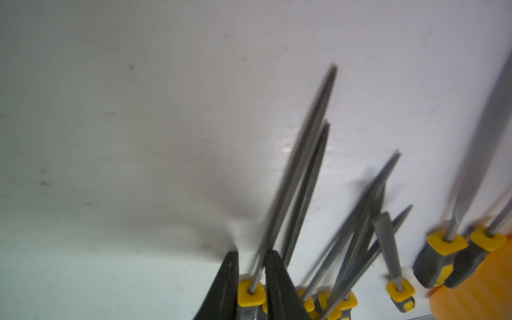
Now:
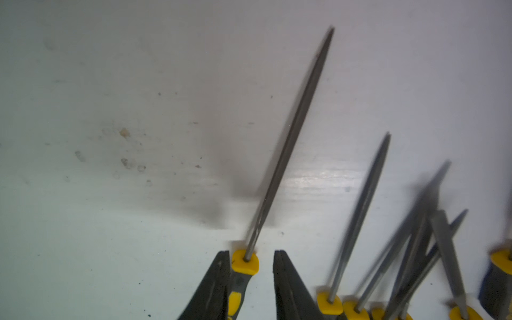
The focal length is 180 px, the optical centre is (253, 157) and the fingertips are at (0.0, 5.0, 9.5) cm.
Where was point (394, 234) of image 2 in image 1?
[338, 229]
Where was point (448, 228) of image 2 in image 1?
[390, 226]
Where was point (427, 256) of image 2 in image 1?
[368, 252]
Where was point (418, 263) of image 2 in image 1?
[360, 257]
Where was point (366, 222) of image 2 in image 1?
[305, 225]
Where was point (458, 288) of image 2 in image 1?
[395, 272]
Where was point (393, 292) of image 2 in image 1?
[337, 278]
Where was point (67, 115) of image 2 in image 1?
out of view
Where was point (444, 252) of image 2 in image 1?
[384, 249]
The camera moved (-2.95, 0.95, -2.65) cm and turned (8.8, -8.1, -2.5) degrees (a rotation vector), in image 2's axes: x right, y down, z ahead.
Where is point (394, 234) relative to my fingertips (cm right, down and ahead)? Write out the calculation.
Same point in image 1: (338, 229)
Lens distortion: small
Corrected for the turn = (338, 229) rotated by (-8.8, 8.1, 2.5) degrees = (376, 277)
Shift in y = 277 − 234 = 43 px
Pixels from centre = 277 − 157 = 120 px
Depth = (focal length × move down − pixels from centre × move ahead) ÷ shift = (180 × 0.95 − 120 × (-2.65)) ÷ 43 = (171 − (-318)) ÷ 43 = 489 ÷ 43 = 11.4 cm
Right of the camera ≈ 9.0 cm
Down from the camera ≈ 4.6 cm
From the fingertips = (right, down, depth) − fingertips = (9.0, 4.6, 11.4) − (0.0, 5.0, 9.5) = (9.0, -0.4, 1.9) cm
Would the fingertips close on that exact spot? no
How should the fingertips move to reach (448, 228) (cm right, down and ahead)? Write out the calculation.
Same point in image 1: (390, 226)
Lens distortion: small
Corrected for the turn = (390, 226) rotated by (-8.8, 8.1, 2.5) degrees = (446, 281)
Shift in y = 281 − 228 = 53 px
Pixels from centre = 281 − 157 = 124 px
Depth = (focal length × move down − pixels from centre × move ahead) ÷ shift = (180 × 0.95 − 124 × (-2.65)) ÷ 53 = (171 − (-328.6)) ÷ 53 = 499.6 ÷ 53 = 9.4 cm
Right of the camera ≈ 10.3 cm
Down from the camera ≈ 3.5 cm
From the fingertips = (right, down, depth) − fingertips = (10.3, 3.5, 9.4) − (0.0, 5.0, 9.5) = (10.3, -1.5, -0.1) cm
Would the fingertips close on that exact spot? no
